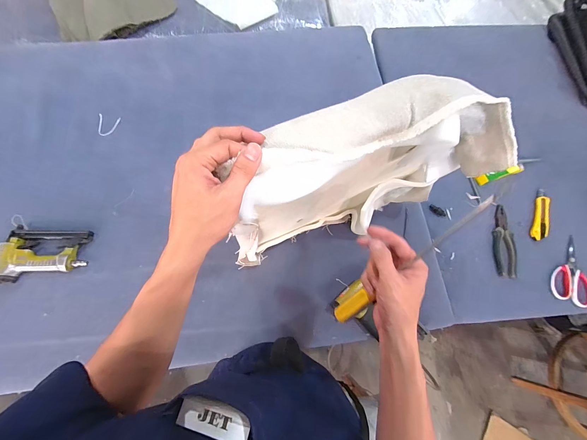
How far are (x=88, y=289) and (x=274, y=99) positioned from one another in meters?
0.75

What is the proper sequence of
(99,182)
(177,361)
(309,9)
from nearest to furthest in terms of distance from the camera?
(177,361)
(99,182)
(309,9)

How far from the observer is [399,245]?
34.1 cm

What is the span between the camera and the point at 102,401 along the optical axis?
263mm

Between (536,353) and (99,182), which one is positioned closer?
(99,182)

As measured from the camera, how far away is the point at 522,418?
130.0 centimetres

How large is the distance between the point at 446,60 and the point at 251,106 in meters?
0.77

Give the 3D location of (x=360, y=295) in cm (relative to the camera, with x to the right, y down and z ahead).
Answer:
(9.6, 10.7, 38.0)

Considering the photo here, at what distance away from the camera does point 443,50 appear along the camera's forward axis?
1.02 m

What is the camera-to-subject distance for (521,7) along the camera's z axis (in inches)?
56.78

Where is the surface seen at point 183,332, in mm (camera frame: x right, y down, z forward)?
(-252, 257, 607)

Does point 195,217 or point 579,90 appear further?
point 579,90

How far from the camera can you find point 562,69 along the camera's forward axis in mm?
1017

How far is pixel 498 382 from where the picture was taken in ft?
4.25

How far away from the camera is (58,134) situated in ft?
2.46

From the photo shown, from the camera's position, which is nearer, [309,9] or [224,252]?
[224,252]

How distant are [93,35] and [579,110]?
1.81 metres

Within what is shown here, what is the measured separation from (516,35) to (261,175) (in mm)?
1380

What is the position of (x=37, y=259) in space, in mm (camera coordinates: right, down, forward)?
(-595, 91, 617)

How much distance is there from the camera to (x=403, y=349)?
1.032ft

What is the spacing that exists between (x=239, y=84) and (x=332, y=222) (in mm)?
583

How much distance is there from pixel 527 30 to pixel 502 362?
4.906 ft

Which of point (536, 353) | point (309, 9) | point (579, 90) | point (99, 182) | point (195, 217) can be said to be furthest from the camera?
point (536, 353)
